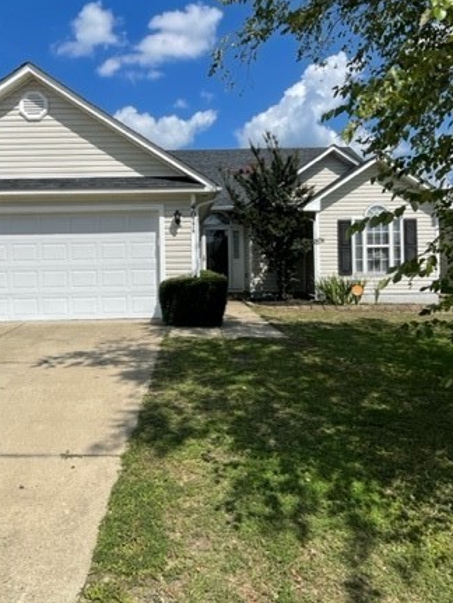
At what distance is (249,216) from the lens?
1516cm

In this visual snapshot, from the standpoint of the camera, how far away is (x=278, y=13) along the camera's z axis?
645 centimetres

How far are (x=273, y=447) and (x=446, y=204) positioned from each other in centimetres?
215

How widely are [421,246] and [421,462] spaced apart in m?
12.3

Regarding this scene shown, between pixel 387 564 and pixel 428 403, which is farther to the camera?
pixel 428 403

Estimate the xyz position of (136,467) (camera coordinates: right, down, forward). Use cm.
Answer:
(-64, 116, 368)

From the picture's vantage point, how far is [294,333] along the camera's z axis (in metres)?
9.38

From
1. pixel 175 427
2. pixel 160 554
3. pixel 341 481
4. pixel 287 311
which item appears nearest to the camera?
pixel 160 554

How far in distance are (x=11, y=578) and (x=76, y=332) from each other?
6912 mm

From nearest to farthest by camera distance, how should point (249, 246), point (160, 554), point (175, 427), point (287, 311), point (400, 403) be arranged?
1. point (160, 554)
2. point (175, 427)
3. point (400, 403)
4. point (287, 311)
5. point (249, 246)

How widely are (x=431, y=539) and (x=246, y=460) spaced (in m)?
1.28

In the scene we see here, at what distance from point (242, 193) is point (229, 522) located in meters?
15.5

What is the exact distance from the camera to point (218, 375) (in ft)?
20.3

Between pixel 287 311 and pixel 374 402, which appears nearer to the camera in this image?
pixel 374 402

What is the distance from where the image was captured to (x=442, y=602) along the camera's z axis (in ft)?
8.08

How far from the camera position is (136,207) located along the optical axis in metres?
10.7

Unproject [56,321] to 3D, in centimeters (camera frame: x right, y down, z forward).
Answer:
(-354, 40, 1054)

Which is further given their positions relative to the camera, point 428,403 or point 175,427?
point 428,403

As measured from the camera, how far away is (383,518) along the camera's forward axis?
10.2 ft

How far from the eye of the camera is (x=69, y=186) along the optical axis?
10339mm

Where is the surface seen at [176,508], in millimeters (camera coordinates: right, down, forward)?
(-302, 1223, 3145)

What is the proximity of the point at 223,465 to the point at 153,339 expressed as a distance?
201 inches

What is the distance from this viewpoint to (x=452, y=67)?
8.95ft
